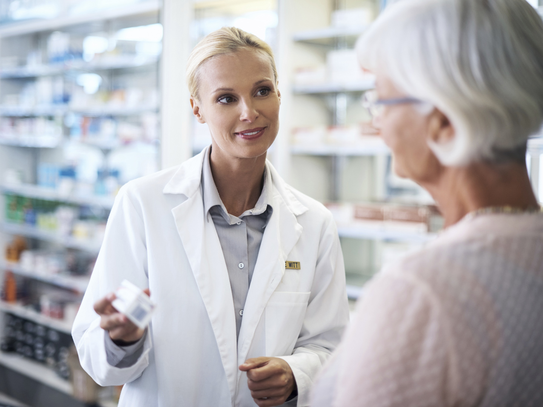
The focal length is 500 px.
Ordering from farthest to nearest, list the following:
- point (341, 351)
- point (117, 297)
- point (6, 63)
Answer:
1. point (6, 63)
2. point (117, 297)
3. point (341, 351)

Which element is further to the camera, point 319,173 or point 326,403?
point 319,173

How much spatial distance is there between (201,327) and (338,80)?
2341mm

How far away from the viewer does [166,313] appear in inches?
53.4

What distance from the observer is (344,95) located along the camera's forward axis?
379cm

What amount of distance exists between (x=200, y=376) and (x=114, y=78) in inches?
132

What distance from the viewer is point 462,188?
76 centimetres

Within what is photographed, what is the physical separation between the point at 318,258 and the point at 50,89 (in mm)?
3567

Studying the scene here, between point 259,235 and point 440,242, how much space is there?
0.81 metres

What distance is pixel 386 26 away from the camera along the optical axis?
29.8 inches

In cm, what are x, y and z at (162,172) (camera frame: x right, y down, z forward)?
(-33, -10, 151)

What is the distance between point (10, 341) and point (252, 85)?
4.05m

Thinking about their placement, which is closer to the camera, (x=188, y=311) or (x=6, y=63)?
(x=188, y=311)

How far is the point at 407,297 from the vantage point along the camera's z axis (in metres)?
0.66

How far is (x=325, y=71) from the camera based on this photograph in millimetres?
3375

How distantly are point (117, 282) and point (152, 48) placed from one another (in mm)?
2741

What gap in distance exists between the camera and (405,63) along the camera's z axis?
728 millimetres

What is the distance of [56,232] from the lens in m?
4.21

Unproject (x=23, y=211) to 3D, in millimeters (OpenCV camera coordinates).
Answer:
(-2219, 72, 4434)

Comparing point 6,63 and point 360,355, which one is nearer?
point 360,355

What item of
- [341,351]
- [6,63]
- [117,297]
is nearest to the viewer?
[341,351]

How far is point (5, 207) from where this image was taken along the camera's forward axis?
14.6ft

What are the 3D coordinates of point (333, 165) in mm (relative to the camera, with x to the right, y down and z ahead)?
(484, -299, 3869)
